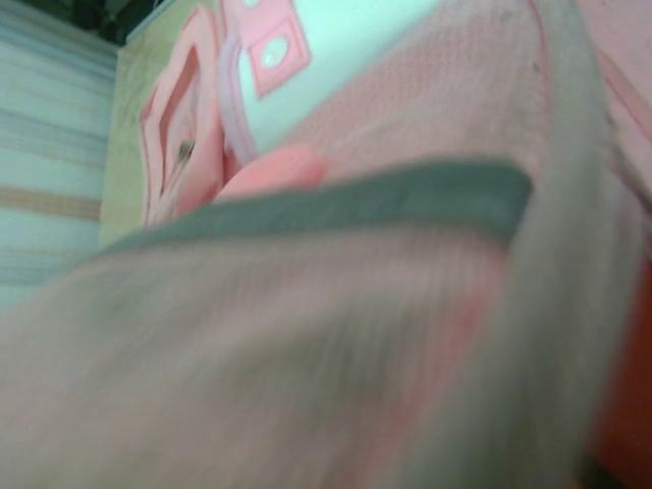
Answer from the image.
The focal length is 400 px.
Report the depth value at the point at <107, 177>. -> Approximately 58.4 cm
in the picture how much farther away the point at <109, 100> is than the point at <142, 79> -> Approximately 10.8 cm
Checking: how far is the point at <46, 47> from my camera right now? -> Approximately 57.6 cm
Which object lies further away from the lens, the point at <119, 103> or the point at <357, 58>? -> The point at <119, 103>
